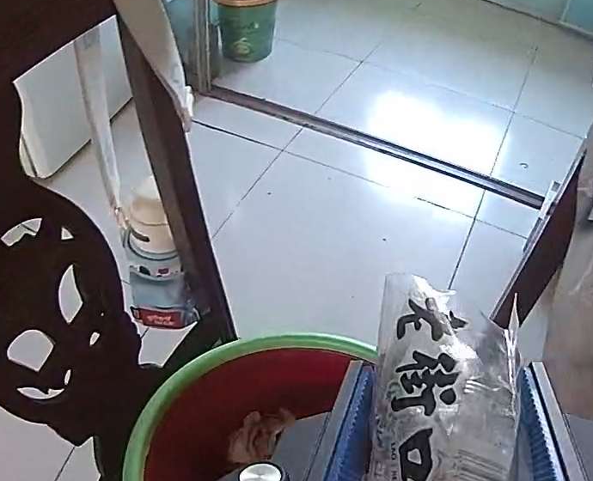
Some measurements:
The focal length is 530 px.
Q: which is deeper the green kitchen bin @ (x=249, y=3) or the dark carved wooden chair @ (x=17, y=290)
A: The more distant is the green kitchen bin.
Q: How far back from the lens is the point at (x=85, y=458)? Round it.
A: Its depth is about 0.97 m.
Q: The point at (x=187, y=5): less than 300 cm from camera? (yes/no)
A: Yes
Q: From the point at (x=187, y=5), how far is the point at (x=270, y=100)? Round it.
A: Straight line: 0.42 m.
